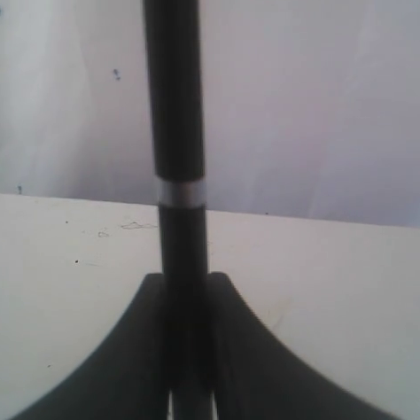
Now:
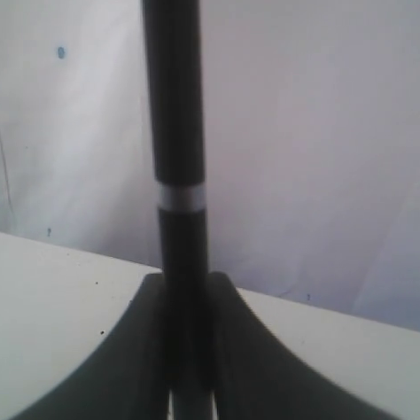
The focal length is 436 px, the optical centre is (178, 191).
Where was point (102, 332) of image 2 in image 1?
[78, 260]
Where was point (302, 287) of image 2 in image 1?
[259, 203]
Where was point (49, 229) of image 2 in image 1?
[19, 187]
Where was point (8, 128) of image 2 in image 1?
out of view
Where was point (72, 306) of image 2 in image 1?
[48, 243]
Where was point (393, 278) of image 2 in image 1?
[336, 181]
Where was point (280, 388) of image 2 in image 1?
on the gripper
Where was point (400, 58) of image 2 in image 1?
out of view
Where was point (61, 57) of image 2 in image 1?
out of view
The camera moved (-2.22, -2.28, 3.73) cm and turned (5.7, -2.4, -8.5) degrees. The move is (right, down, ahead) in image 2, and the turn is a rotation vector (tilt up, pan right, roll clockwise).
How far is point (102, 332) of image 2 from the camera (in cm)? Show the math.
In image 1: (78, 260)
Lens distortion: small
With the camera's turn undone = (78, 260) rotated by (-5.7, 2.4, 8.5) degrees = (83, 290)
Shift in y = 290 - 332 = -42 px
Pixels from centre = 290 - 191 = 99 px
Depth = (focal length × move down - pixels from centre × move ahead) / shift = (436 × (-2.28) - 99 × 3.73) / (-42) = (-994.08 - 369.27) / (-42) = -1363.35 / (-42) = 32.5 cm
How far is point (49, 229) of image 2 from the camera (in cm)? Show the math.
In image 1: (19, 187)
Lens distortion: small
With the camera's turn undone = (19, 187) rotated by (-5.7, 2.4, 8.5) degrees = (38, 208)
Shift in y = 208 - 229 = -21 px
Pixels from centre = 208 - 191 = 17 px
Depth = (focal length × move down - pixels from centre × move ahead) / shift = (436 × (-2.28) - 17 × 3.73) / (-21) = (-994.08 - 63.41) / (-21) = -1057.49 / (-21) = 50.4 cm
